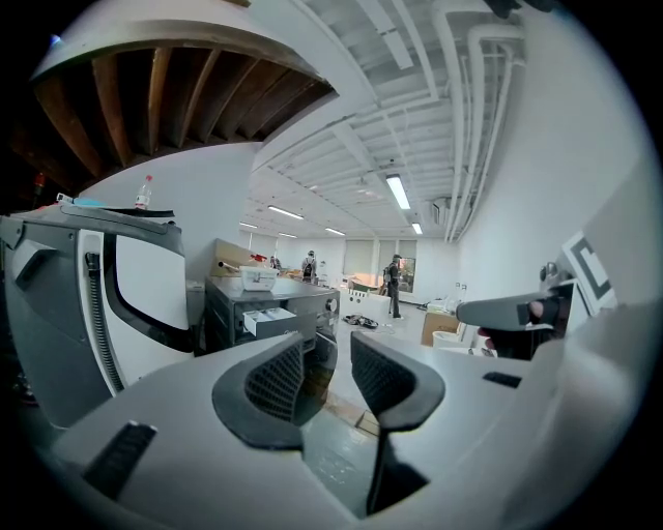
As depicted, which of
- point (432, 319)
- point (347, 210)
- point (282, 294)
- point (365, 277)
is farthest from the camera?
point (365, 277)

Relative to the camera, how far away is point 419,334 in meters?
2.757

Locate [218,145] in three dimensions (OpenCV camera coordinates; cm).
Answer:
(-120.1, -124.9, 123.7)

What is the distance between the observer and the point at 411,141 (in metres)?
1.495

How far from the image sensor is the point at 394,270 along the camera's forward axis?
13.124 feet

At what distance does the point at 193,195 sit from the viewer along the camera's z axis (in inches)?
46.68

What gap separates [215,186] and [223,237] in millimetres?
567

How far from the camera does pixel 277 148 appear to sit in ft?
5.364

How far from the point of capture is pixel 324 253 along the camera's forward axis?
216.41 inches

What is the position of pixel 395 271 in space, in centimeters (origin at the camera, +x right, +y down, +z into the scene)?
(176.0, 29.1, 399.6)

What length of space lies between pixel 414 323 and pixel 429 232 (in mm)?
2843

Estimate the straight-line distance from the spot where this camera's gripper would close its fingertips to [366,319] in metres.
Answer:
3.303

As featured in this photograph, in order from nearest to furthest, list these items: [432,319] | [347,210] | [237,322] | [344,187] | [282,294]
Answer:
[237,322], [282,294], [432,319], [344,187], [347,210]

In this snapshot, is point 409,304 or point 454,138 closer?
point 454,138

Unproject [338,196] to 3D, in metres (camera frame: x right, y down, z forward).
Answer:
(0.200, -1.497, 3.441)

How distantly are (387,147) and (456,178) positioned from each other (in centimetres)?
99.4

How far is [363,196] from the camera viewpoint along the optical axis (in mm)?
3286

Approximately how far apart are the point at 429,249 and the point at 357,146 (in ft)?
13.537

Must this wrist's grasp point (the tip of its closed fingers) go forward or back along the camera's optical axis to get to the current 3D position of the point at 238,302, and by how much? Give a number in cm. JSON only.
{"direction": "forward", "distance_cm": 32.7}

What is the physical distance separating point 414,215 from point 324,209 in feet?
8.129

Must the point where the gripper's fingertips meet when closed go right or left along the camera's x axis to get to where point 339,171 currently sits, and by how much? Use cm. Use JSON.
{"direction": "right", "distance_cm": 15.8}

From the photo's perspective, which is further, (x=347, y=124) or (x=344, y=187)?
(x=344, y=187)

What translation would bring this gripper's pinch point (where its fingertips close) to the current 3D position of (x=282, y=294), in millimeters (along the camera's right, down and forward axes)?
(-205, 87, 516)

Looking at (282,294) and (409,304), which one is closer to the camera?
(282,294)

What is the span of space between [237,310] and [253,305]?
53 millimetres

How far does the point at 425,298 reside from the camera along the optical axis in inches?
171.60

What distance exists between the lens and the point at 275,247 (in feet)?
16.967
